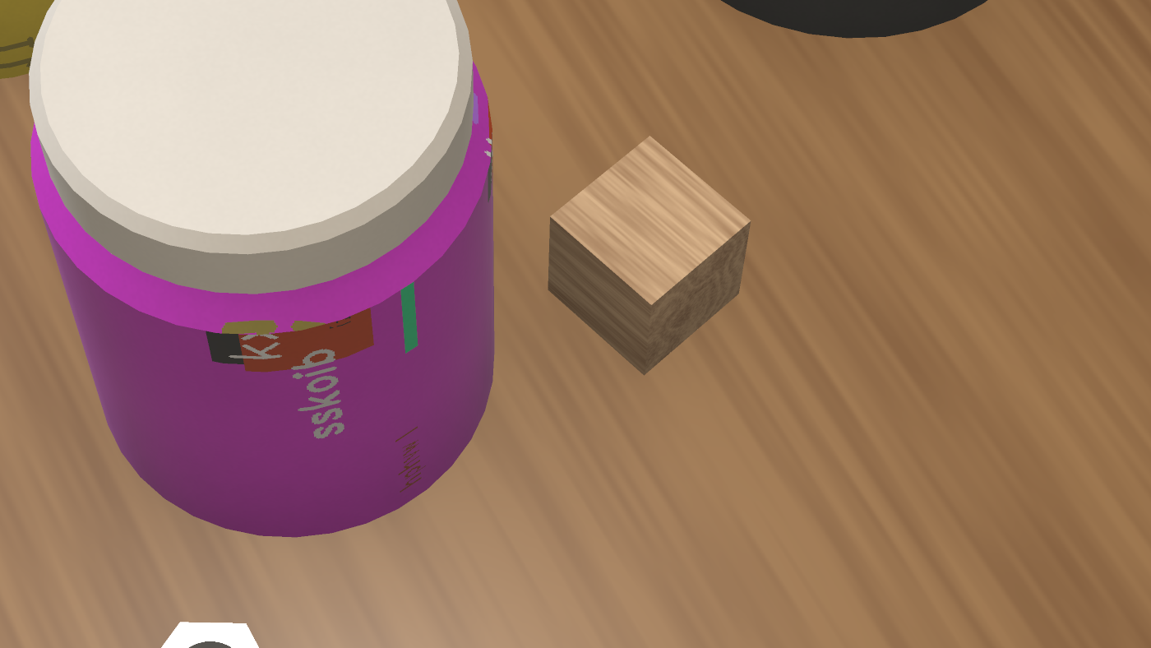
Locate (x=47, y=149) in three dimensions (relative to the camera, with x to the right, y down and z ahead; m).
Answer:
(-0.077, -0.025, 0.343)

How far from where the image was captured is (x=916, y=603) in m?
0.414

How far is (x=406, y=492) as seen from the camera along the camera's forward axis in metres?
0.410

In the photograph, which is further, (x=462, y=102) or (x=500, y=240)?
(x=500, y=240)

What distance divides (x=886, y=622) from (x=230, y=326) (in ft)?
0.436

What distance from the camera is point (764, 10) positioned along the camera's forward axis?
1.555 feet

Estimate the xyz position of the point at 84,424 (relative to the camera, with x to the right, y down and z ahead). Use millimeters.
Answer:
(-89, 18, 427)

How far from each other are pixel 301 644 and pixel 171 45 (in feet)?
0.369

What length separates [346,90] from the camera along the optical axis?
34.7cm

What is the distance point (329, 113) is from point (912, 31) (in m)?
0.170

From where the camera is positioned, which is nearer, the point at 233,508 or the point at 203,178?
the point at 203,178

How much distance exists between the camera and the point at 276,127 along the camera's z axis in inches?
13.54

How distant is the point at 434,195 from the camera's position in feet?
1.146

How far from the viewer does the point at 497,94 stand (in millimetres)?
466

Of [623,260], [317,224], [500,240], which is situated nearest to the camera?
[317,224]

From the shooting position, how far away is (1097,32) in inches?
18.81

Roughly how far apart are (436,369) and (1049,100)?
154mm
